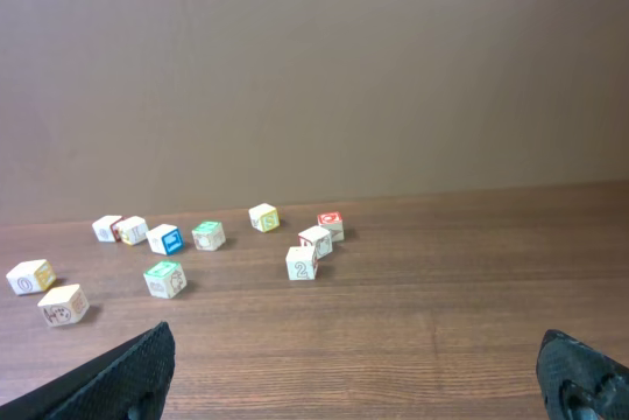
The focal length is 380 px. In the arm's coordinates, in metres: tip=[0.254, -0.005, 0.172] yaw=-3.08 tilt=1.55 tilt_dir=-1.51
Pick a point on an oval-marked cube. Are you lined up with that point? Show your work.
Oval-marked cube: pixel (63, 303)
Going straight down, the gripper lands: below the picture
Gap right in the picture ≈ -0.320 m
Gap up in the picture ≈ 0.239 m
Picture right, in the arm's axes = (cos(yaw), sin(yaw)) = (cos(-3.08), sin(-3.08)) = (-0.998, -0.062)
Picture up, in the arm's axes = (-sin(yaw), cos(yaw)) = (0.062, -0.998)
Move = gap right × picture right + gap up × picture up = -0.320 × (-0.998, -0.062) + 0.239 × (0.062, -0.998) = (0.334, -0.219) m
Target = tip + move = (0.254, -0.005) + (0.334, -0.219) = (0.588, -0.224) m
Distance to move = √(0.334² + (-0.219)²) = 0.399 m
Lined up (within 0.02 m)? 0.399 ≥ 0.02, so no
